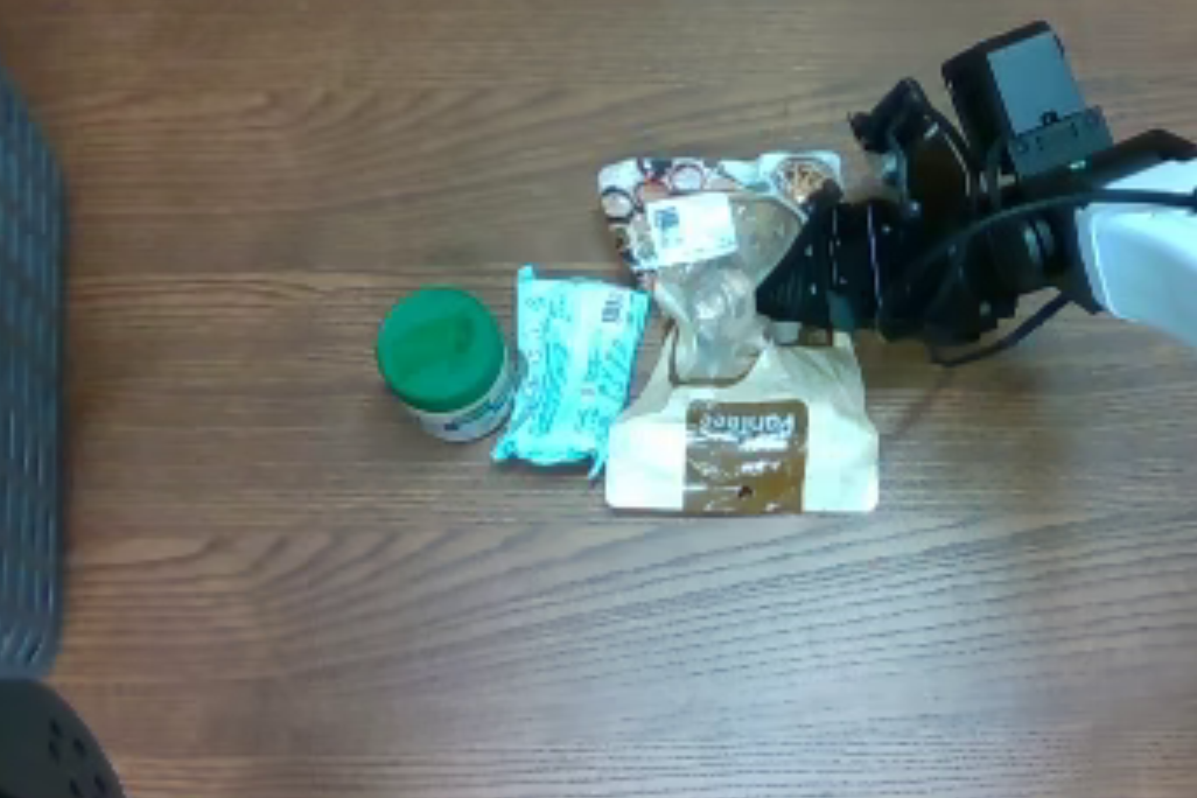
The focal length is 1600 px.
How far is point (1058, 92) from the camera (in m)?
0.759
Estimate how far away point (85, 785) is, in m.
0.475
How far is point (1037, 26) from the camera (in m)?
0.760
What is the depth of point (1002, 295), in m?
0.817
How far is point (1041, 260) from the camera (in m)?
0.710
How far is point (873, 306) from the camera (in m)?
0.821
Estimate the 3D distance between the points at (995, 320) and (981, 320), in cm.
1.3
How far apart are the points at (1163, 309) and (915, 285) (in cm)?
20.5
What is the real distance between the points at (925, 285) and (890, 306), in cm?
2.4
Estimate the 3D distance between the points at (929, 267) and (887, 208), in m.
0.040
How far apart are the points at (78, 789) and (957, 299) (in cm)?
49.2
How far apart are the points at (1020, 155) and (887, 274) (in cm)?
10.6
